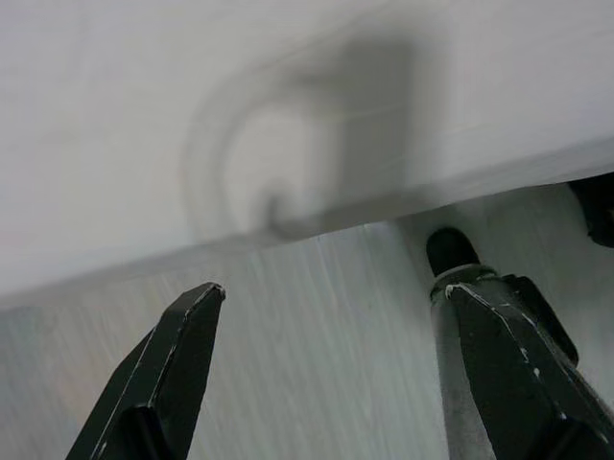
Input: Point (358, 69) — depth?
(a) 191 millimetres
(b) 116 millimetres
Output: (a) 191 millimetres
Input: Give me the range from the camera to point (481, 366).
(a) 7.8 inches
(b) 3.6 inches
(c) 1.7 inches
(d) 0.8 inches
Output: (b) 3.6 inches
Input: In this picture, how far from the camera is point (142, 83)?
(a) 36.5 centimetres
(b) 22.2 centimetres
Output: (b) 22.2 centimetres
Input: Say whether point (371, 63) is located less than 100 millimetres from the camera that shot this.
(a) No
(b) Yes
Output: (a) No
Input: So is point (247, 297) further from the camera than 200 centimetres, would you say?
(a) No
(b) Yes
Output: (a) No
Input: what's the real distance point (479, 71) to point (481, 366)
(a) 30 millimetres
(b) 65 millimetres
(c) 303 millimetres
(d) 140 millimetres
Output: (d) 140 millimetres
